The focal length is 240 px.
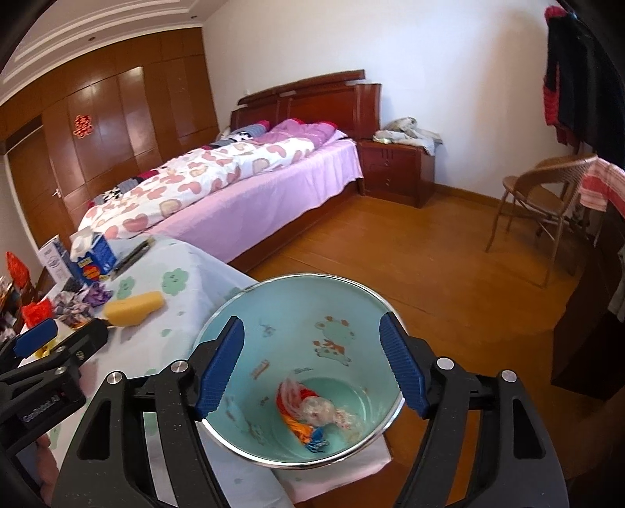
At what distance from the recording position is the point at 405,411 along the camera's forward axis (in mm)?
600

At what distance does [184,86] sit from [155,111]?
0.610 m

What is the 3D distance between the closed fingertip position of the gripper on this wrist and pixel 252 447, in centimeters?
17.1

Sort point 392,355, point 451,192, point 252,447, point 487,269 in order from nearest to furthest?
point 392,355
point 252,447
point 487,269
point 451,192

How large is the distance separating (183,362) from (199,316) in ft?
0.650

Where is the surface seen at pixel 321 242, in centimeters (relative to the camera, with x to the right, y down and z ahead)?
(7.5, -8.6, 145.4)

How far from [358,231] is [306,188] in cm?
42.3

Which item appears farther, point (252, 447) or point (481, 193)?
point (481, 193)

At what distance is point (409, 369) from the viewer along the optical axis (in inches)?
3.04

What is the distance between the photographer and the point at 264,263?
1.353m

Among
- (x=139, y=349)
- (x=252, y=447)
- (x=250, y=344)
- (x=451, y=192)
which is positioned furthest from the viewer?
(x=451, y=192)

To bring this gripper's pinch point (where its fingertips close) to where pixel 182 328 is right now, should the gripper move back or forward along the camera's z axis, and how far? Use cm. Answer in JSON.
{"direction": "forward", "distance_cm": 9.9}

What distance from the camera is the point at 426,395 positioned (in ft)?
0.202

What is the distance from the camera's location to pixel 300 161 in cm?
141.0

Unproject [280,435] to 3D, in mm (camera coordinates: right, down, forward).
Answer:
(-45, 283, 305)

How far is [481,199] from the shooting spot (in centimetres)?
158.1

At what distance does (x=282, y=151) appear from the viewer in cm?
132.6

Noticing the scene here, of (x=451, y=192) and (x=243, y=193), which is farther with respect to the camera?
(x=451, y=192)

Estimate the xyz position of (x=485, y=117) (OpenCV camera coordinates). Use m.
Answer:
(1.320, -1.038, 1.213)

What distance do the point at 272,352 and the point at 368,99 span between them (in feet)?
6.293

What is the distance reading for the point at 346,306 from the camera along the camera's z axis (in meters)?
0.296

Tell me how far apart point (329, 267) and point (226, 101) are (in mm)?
3156

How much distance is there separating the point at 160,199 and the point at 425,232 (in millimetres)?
1495

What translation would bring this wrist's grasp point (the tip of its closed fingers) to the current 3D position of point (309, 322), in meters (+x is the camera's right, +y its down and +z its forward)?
(-0.001, 0.058, 0.207)

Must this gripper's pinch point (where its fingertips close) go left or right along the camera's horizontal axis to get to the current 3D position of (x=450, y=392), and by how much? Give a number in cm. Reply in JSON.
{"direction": "right", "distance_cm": 4.3}

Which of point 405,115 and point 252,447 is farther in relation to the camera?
point 405,115

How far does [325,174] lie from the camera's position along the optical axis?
5.060ft
